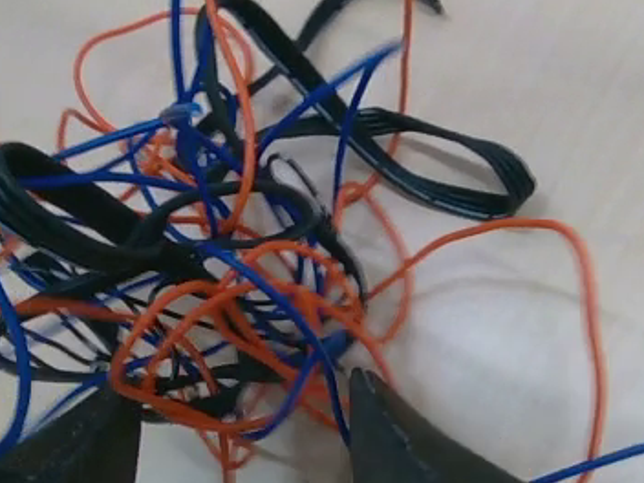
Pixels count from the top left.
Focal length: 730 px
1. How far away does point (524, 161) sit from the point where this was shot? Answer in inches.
approximately 7 in
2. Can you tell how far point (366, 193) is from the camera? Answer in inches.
approximately 8 in
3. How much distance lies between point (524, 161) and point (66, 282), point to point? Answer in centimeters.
approximately 12 cm
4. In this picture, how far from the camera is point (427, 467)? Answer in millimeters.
approximately 93 mm
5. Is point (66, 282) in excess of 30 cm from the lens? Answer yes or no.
no
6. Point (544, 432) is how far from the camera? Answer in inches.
approximately 7 in
